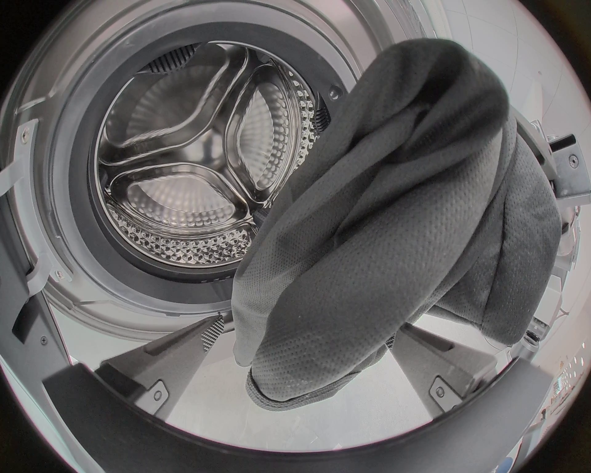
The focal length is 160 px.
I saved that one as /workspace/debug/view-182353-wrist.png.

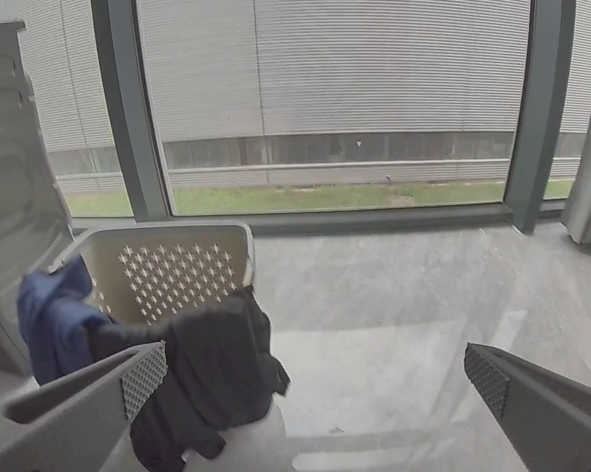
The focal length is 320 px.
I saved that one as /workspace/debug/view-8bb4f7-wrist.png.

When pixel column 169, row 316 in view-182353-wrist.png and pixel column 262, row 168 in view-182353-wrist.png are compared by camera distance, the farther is pixel column 262, row 168 in view-182353-wrist.png.
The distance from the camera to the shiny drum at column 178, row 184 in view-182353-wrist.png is 32.2 cm.
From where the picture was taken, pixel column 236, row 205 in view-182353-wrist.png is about 45.3 cm away.
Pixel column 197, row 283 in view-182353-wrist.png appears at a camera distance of 21.3 cm.
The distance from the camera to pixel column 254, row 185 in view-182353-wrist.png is 44.8 cm.
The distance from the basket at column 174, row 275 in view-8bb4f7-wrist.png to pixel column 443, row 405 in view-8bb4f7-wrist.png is 66.0 cm.
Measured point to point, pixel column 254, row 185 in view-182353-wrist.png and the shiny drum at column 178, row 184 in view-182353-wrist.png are 20.5 cm apart.
